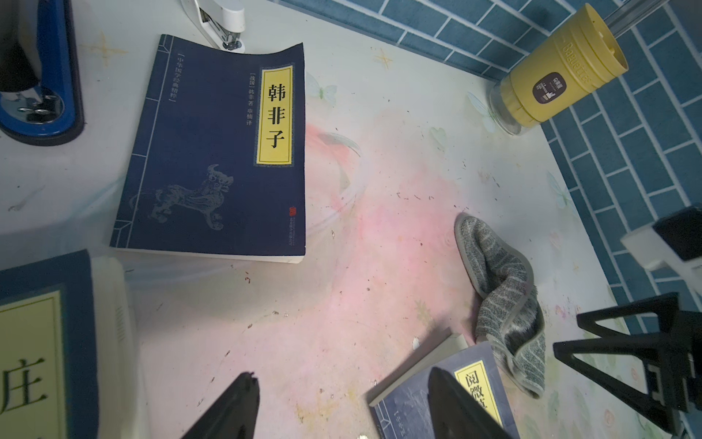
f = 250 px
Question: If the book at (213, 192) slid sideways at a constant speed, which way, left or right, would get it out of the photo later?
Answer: Right.

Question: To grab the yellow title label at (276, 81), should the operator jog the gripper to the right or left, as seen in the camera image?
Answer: Left.

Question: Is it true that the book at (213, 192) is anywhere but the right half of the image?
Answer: Yes.

